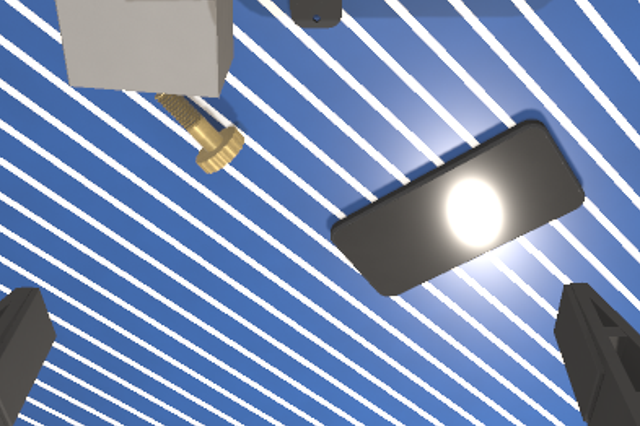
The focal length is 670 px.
Prompt: Is the gripper more to the left than the phone is? Yes or no?
Response: Yes

Prompt: What is the distance that the fingertips are from the box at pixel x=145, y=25?
Response: 203 millimetres

Prompt: What is the distance that the fingertips are from the bolt?
Response: 242 millimetres

Prompt: need to line the fingers up with the spot at pixel x=194, y=54, which way, left or right?
Response: Left

Prompt: Still short of the phone after the jaws advance 100 millimetres straight ahead? Yes or no?
Response: Yes

